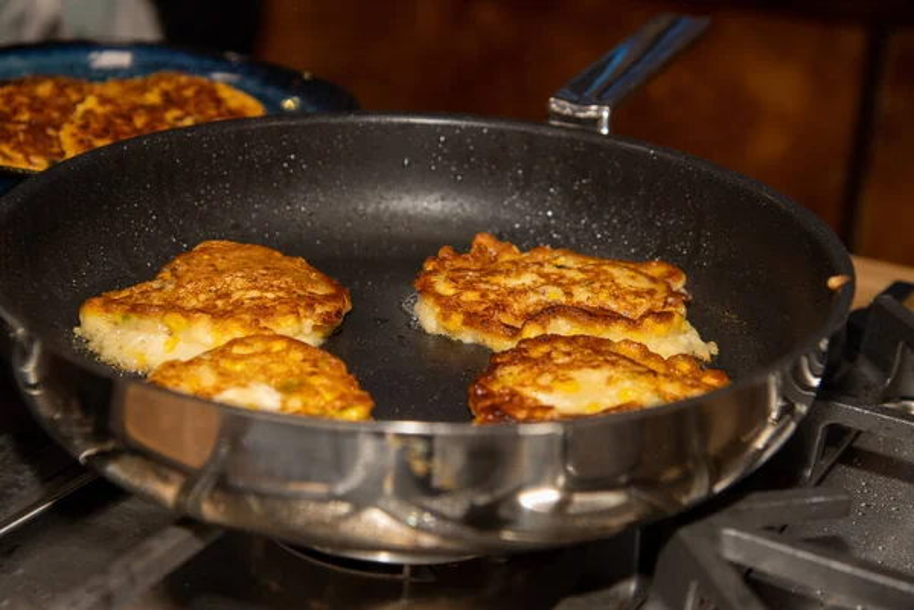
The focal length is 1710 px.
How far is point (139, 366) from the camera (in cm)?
65.0
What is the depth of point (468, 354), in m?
0.686
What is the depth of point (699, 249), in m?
0.740
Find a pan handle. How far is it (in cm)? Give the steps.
Pixel: (622, 72)
Opposite edges: (552, 124), (706, 17)
Size in pixels = √((706 − 552)² + (124 − 17)²) = 188 px
Actual size ≈ 8.5 cm
Depth = focal length × actual size ÷ size in pixels = 1710 × 8.5 ÷ 188 = 77.3 cm
